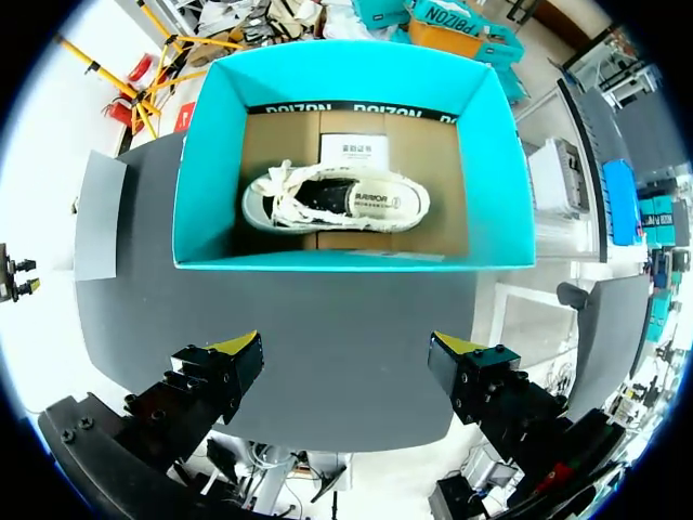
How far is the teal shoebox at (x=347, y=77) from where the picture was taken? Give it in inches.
10.2 inches
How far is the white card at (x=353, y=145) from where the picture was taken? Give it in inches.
13.6 inches
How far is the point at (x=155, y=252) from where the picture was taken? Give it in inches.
13.6 inches
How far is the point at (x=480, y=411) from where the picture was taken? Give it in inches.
2.3 inches
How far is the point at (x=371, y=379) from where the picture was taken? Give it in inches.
13.9 inches
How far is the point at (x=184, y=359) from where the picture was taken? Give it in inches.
2.5 inches
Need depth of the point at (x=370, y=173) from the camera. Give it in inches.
10.9 inches
